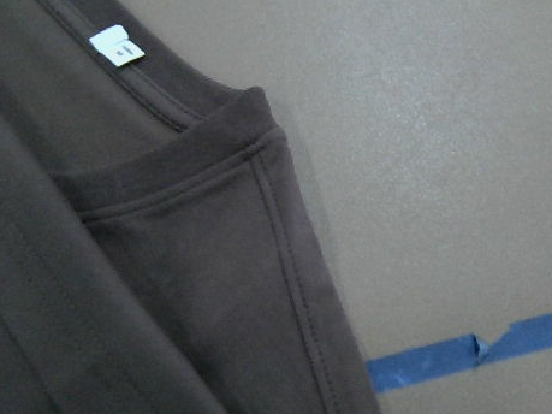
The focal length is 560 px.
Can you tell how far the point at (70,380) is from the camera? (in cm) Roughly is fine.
18 cm
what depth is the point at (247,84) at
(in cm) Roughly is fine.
21 cm
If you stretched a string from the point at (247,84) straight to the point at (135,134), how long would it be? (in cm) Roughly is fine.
4 cm
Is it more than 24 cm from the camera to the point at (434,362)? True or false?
False
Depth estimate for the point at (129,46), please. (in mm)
220 mm
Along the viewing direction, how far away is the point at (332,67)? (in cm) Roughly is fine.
21 cm
